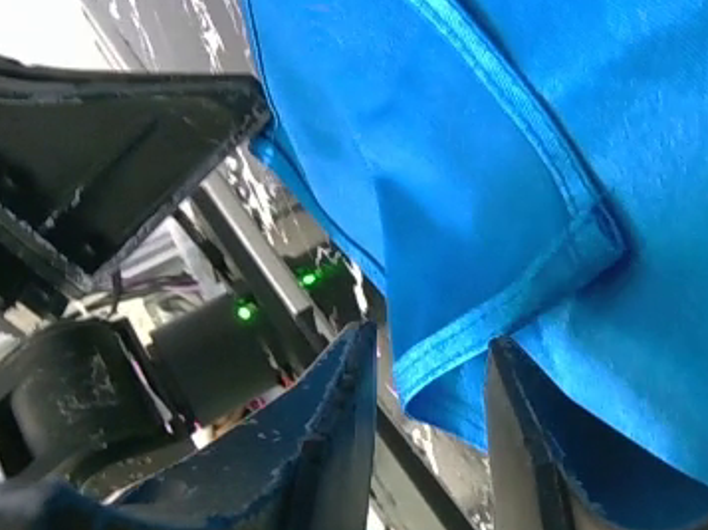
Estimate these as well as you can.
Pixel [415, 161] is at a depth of 16.8 cm.
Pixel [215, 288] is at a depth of 54.4 cm.
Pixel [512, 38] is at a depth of 12.0 cm.
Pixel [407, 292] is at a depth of 18.4 cm.
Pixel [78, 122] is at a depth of 24.2 cm.
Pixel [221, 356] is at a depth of 42.6 cm.
